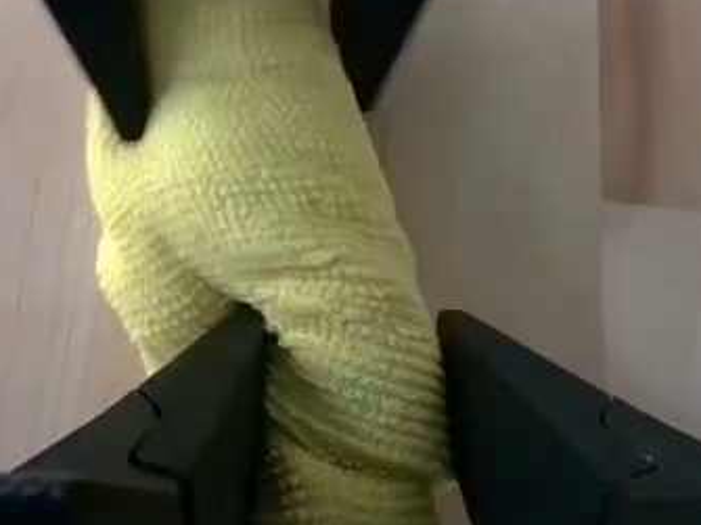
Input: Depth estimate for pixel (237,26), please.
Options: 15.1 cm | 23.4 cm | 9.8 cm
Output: 9.8 cm
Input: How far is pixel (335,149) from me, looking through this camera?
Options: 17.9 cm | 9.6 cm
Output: 9.6 cm
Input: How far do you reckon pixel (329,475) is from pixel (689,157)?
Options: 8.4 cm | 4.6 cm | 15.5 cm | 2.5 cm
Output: 8.4 cm
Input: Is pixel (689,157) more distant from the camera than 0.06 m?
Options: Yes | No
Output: Yes
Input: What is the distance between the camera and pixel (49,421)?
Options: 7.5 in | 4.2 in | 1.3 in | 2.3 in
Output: 4.2 in
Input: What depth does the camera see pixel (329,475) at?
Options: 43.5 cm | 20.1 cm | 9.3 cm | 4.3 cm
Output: 9.3 cm
